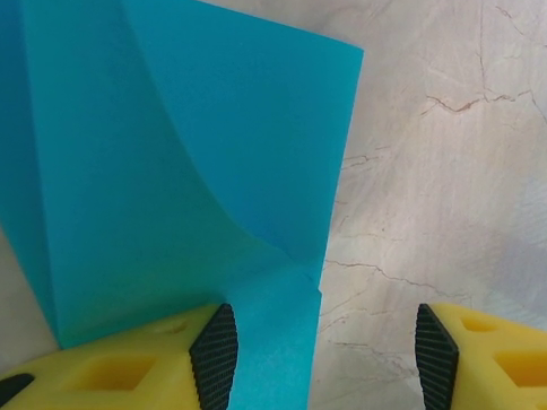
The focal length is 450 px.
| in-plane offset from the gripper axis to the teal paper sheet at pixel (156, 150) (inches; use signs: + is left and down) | (+1.1, -1.7) |
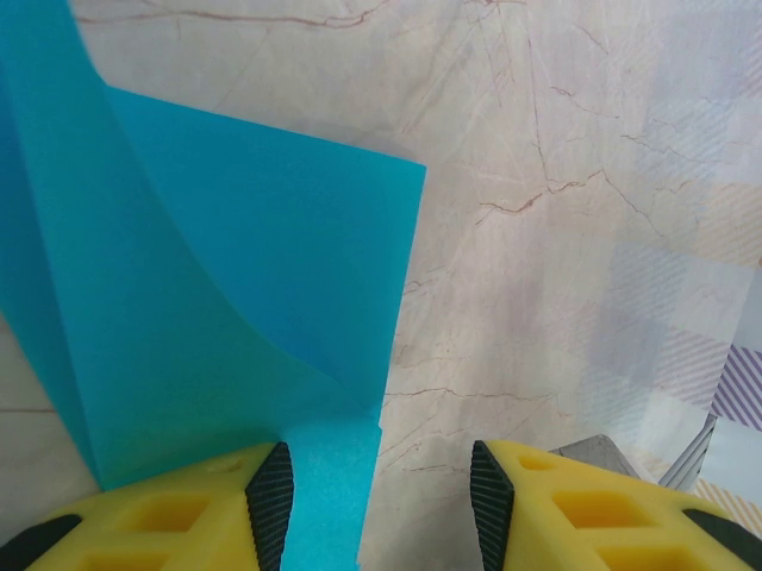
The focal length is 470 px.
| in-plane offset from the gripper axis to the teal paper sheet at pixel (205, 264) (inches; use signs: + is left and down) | (+1.0, -1.7) |
